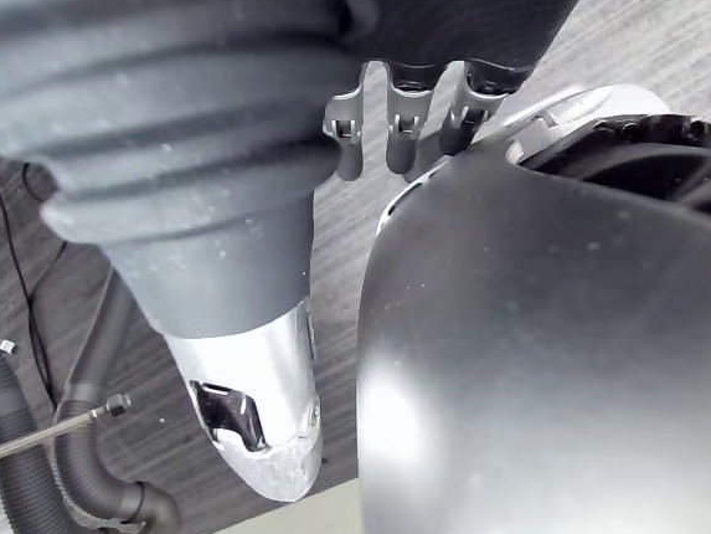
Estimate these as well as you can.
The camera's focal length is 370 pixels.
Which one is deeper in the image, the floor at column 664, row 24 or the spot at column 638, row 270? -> floor at column 664, row 24
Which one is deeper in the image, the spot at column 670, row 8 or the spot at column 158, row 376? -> spot at column 158, row 376
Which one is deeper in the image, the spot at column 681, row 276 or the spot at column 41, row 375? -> spot at column 41, row 375
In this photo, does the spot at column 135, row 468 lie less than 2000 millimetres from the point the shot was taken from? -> yep
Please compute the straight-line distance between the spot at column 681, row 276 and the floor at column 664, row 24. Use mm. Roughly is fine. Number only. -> 680
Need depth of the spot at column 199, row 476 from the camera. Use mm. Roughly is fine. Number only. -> 829
